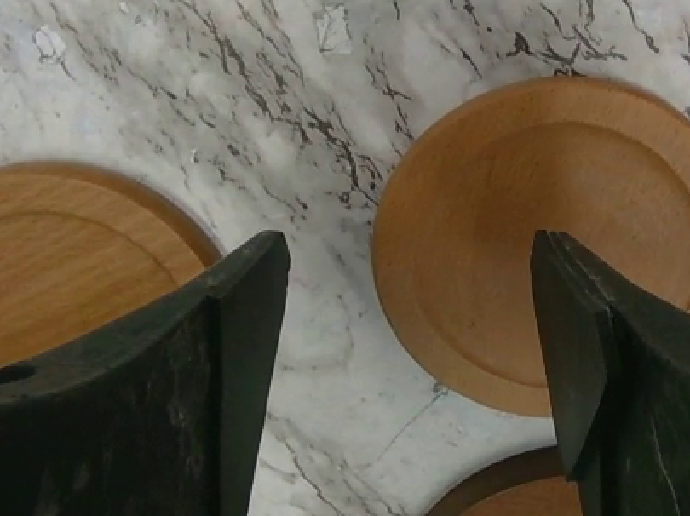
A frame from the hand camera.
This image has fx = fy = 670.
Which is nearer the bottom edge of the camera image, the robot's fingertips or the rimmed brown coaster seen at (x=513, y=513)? the rimmed brown coaster seen at (x=513, y=513)
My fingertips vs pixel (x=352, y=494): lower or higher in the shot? higher
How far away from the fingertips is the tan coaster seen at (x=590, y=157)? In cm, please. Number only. 5
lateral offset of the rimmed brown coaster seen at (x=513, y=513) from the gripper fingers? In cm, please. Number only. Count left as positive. -3
